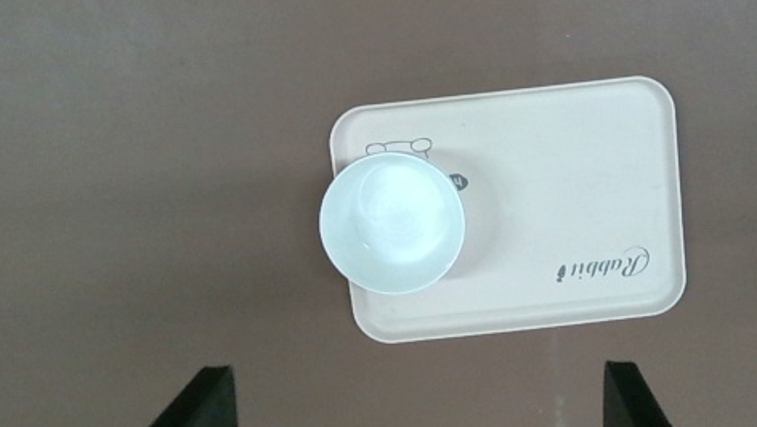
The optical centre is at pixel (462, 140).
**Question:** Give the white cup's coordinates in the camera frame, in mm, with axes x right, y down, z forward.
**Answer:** (-64, 73, 553)

